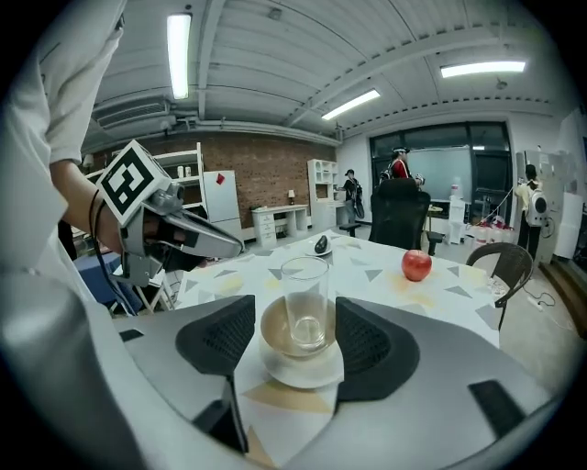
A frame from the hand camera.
- Which is the more faraway one, point (x=219, y=126) or point (x=235, y=155)?
- point (x=235, y=155)
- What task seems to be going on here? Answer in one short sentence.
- Someone seems to be using hand-held grippers to handle or arrange tableware on a table.
- Which one's nearer, the small brown bowl located at (x=272, y=331) or point (x=304, y=208)?
- the small brown bowl located at (x=272, y=331)
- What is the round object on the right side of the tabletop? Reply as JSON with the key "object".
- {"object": "red apple"}
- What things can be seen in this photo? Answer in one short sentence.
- There is a table with a clear glass, a bowl, plates, and a red fruit, along with grippers, chairs, shelves, and a few people or figures in the background.
